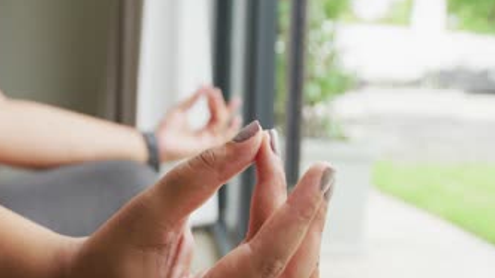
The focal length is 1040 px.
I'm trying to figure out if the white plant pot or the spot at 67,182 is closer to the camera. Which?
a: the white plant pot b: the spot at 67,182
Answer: b
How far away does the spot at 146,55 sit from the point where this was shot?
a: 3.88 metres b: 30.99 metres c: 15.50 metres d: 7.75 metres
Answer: a
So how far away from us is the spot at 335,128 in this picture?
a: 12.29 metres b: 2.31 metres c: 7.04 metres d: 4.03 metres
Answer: d
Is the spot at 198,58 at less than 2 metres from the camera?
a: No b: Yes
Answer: a
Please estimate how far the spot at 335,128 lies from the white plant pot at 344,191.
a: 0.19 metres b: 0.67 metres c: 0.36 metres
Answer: c
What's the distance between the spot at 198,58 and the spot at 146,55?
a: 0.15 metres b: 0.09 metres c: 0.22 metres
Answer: c
